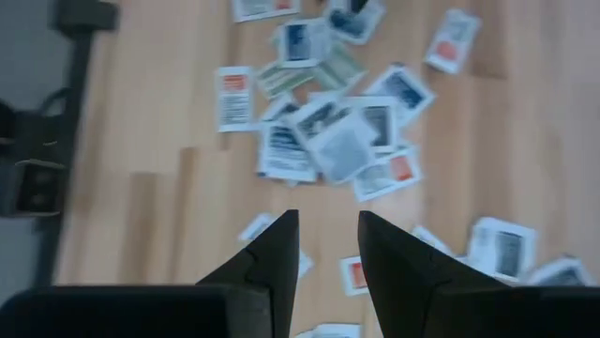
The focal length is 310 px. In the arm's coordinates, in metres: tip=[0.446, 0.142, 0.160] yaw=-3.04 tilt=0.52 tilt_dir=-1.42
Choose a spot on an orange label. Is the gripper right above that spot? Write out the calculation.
Orange label: at (400, 167)
Where the gripper would land: (318, 220)
Gap right in the image ≈ 0.075 m
Gap up in the image ≈ 0.048 m
Image right, in the arm's axes = (cos(yaw), sin(yaw)) = (cos(-3.04), sin(-3.04)) = (-0.995, -0.101)
Image up, in the arm's axes = (-sin(yaw), cos(yaw)) = (0.101, -0.995)
Move = gap right × image right + gap up × image up = 0.075 × (-0.995, -0.101) + 0.048 × (0.101, -0.995) = (-0.070, -0.055) m
New position = tip + move = (0.446, 0.142) + (-0.070, -0.055) = (0.376, 0.087) m
Length of the move = √((-0.070)² + (-0.055)²) = 0.089 m
Lined up (within 0.02 m)? 0.089 ≥ 0.02, so no
